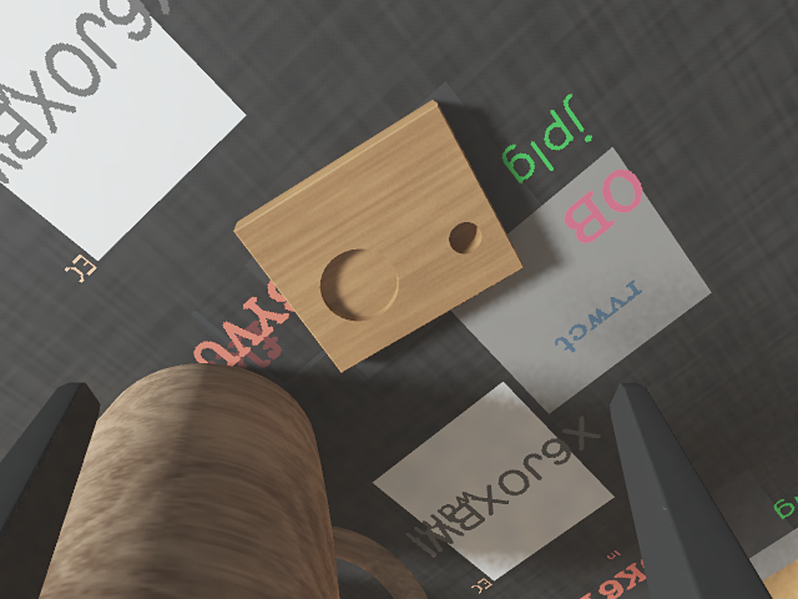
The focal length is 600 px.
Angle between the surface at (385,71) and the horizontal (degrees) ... 0
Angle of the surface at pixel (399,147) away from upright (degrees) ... 90
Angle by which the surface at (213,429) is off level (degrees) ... 85
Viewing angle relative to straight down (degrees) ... 26
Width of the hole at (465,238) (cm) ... 1
